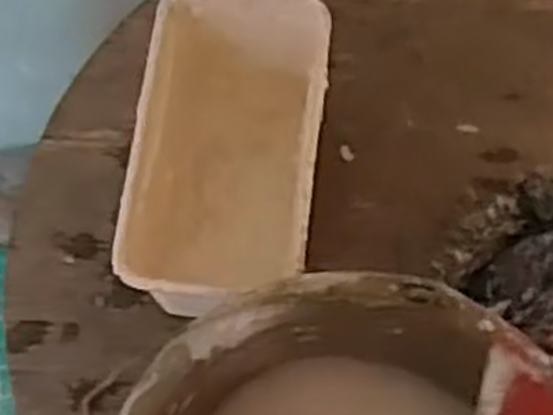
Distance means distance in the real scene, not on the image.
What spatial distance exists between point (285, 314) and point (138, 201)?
0.116 m

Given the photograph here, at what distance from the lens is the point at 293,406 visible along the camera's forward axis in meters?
0.639

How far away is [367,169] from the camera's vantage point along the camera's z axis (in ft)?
2.472

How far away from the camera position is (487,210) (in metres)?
0.743

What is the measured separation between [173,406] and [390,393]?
157 mm

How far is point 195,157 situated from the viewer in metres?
0.719

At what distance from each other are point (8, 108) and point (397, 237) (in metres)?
0.526

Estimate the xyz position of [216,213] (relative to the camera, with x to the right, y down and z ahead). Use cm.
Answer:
(-4.2, 0.4, 72.6)

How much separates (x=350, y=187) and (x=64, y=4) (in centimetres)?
35.9

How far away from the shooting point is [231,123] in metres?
0.730

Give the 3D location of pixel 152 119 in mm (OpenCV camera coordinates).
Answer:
(-77, -55, 638)

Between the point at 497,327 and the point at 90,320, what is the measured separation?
0.970ft

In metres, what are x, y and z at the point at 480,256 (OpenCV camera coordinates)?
(0.136, 0.032, 0.700)

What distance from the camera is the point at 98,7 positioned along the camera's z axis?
3.148 ft

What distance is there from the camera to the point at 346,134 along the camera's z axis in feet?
2.503

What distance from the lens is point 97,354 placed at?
718 millimetres

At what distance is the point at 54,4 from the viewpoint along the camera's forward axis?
0.938 m

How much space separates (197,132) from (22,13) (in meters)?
0.316
